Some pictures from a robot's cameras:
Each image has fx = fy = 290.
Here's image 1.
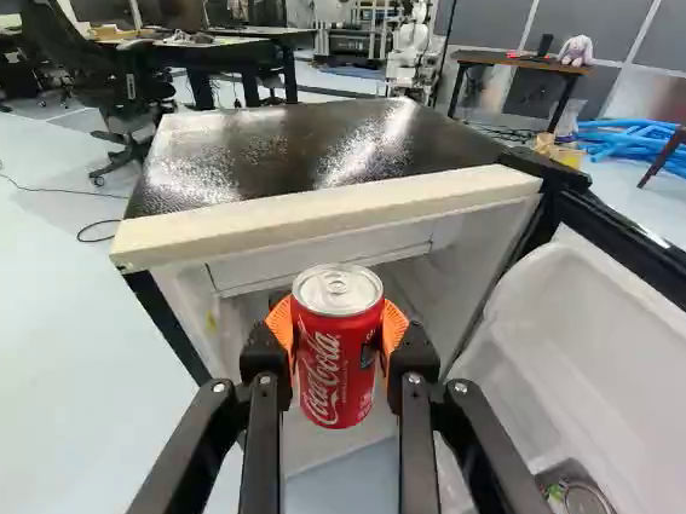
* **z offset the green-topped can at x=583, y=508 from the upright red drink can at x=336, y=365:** 13.1 cm
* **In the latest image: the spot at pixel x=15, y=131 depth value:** 273.4 cm
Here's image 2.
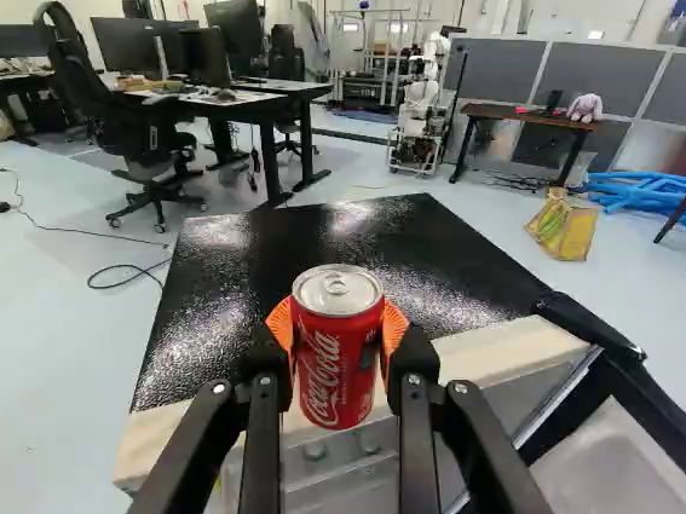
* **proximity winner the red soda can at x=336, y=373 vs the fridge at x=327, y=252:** the red soda can
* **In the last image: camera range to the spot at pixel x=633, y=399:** 26.9 cm
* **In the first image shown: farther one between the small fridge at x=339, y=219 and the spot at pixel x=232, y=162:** the spot at pixel x=232, y=162
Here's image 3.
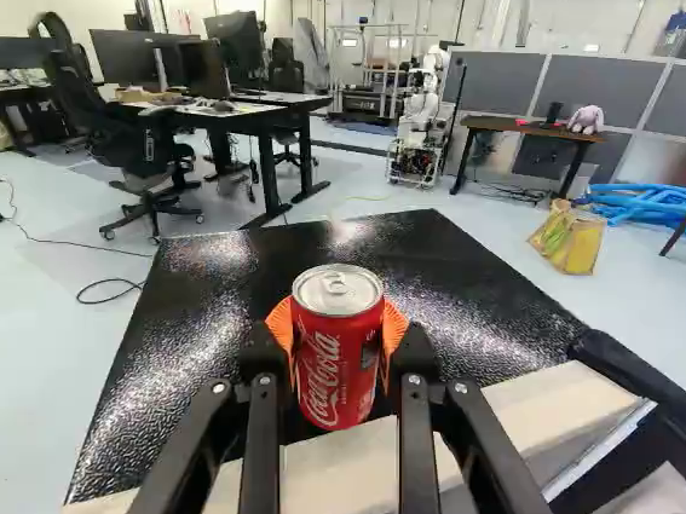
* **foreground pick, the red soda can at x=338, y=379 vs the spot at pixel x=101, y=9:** the red soda can at x=338, y=379
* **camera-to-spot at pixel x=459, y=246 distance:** 44.5 cm
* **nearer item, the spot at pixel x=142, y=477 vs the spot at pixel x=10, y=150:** the spot at pixel x=142, y=477
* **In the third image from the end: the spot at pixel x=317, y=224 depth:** 26.8 cm
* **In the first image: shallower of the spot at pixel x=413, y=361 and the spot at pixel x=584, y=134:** the spot at pixel x=413, y=361
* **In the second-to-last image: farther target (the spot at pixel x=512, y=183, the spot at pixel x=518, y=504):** the spot at pixel x=512, y=183
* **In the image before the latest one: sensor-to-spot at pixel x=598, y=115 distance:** 230.1 cm
